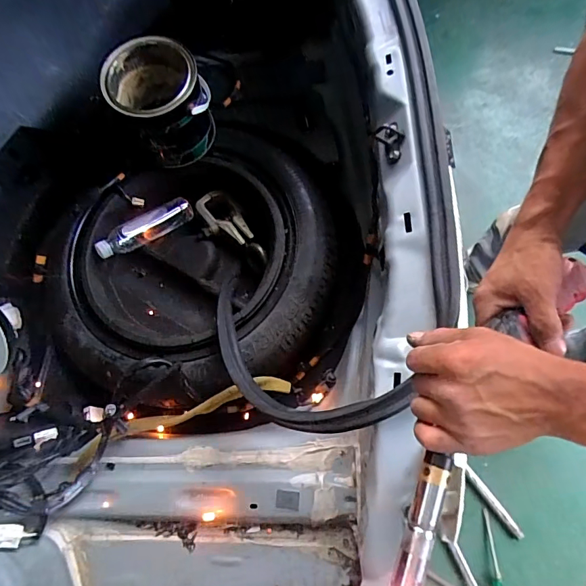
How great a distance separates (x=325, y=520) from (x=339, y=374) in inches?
9.53

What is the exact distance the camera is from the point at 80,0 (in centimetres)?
86.8

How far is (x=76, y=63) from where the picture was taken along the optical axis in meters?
0.907

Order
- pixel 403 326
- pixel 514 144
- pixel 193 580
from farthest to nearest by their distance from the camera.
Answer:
pixel 514 144, pixel 193 580, pixel 403 326

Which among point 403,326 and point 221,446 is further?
point 221,446

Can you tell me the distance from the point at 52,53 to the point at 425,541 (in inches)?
41.80

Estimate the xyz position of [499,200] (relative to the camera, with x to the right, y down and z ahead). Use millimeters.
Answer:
(639, -287, 1286)

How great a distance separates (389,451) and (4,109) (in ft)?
3.116

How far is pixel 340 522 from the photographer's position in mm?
625

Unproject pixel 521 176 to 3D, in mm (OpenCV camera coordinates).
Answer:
(710, -363, 1289)

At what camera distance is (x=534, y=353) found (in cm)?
31.3

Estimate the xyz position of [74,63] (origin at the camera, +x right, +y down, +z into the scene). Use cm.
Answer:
(-47.6, -50.0, 90.1)

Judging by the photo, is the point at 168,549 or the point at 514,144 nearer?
the point at 168,549

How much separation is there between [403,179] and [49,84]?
2.624ft

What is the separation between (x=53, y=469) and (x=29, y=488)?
51 mm

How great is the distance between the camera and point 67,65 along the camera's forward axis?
0.890m

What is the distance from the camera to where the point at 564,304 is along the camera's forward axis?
1.357ft

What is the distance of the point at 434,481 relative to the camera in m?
0.328

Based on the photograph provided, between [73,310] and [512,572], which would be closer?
[73,310]

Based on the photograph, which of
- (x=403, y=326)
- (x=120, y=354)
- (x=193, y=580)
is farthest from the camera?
(x=120, y=354)

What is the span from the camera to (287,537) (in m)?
0.628

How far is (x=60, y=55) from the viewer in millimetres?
872

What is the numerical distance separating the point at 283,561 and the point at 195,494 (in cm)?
16.5
